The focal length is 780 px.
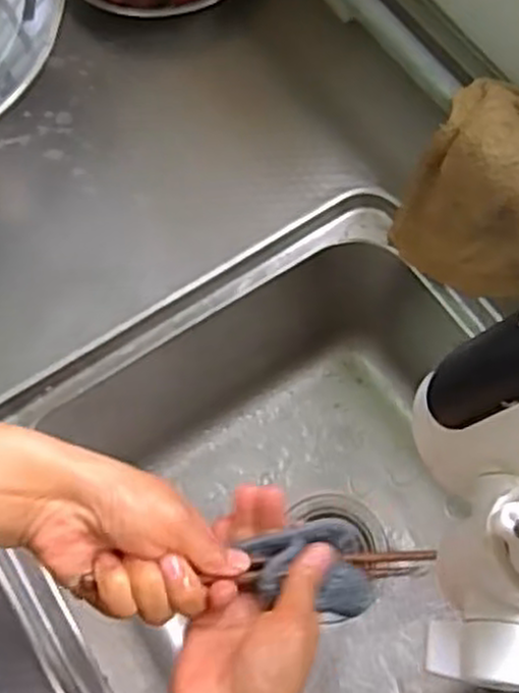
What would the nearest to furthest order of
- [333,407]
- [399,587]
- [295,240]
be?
1. [295,240]
2. [399,587]
3. [333,407]

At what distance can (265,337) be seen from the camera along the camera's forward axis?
743mm

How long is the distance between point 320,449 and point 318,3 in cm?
45.8

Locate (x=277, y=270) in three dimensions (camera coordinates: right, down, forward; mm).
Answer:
(17, -65, 661)

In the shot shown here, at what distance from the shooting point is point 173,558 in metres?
0.45

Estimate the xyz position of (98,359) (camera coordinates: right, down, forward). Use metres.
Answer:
(-0.120, 0.008, 0.628)

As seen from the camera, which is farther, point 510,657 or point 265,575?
point 265,575

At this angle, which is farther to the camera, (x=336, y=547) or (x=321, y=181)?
(x=321, y=181)

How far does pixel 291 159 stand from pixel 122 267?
6.93 inches

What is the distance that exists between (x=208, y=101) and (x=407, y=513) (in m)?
0.44

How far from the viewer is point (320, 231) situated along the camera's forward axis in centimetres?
66.7

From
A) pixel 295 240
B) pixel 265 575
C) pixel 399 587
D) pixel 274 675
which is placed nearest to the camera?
pixel 274 675

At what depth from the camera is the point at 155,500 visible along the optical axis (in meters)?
0.44

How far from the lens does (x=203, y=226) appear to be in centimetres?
66.3

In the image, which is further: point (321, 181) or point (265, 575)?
point (321, 181)

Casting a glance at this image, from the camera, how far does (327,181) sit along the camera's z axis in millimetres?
672

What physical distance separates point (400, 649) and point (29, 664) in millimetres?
330

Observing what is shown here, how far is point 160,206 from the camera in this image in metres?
0.68

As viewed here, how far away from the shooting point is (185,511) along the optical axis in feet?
1.49

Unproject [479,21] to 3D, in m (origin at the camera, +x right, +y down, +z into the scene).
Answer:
(0.207, -0.306, 0.697)

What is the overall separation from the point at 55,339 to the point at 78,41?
311mm

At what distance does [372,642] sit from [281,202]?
40.7 centimetres

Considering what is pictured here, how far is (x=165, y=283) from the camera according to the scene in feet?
2.10
